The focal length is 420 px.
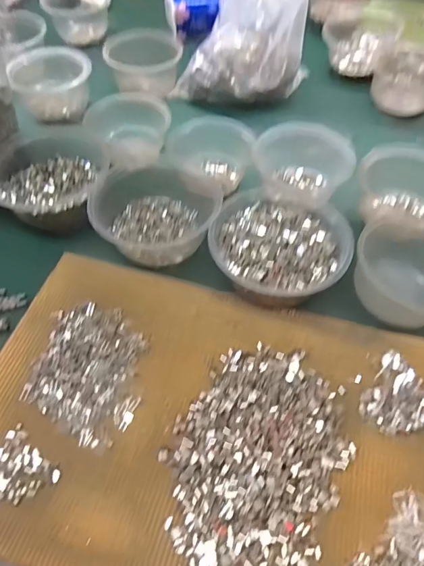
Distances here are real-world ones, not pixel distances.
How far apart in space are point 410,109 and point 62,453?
0.635 meters

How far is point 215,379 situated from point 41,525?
0.554 feet

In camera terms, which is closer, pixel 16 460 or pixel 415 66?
pixel 16 460

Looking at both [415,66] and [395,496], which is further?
[415,66]

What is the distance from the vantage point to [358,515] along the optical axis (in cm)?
31.5

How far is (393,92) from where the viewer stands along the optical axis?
24.82 inches

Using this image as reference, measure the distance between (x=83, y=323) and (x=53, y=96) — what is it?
1.239 feet

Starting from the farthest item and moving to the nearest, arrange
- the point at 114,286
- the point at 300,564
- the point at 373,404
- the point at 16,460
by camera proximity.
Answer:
the point at 114,286, the point at 373,404, the point at 16,460, the point at 300,564

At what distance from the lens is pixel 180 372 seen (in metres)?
0.380

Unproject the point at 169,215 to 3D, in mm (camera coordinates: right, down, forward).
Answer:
(-49, -78, 491)

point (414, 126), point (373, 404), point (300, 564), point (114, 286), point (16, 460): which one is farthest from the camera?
point (414, 126)

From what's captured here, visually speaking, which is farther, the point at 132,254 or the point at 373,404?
the point at 132,254

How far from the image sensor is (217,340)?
15.85 inches

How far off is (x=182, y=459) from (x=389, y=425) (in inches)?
6.78

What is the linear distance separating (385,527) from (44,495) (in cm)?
25.4

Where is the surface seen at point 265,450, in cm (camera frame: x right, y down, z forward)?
(4.1, 13.1, 33.1)

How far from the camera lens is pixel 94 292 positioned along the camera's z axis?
43.2 cm

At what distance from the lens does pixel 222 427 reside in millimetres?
343

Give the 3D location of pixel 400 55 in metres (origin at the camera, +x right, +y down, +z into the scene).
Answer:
(0.303, -0.365, 0.683)

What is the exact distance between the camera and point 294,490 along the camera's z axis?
321 mm

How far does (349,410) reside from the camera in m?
0.360

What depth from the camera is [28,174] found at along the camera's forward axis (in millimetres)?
510

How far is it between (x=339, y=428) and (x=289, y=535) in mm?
90
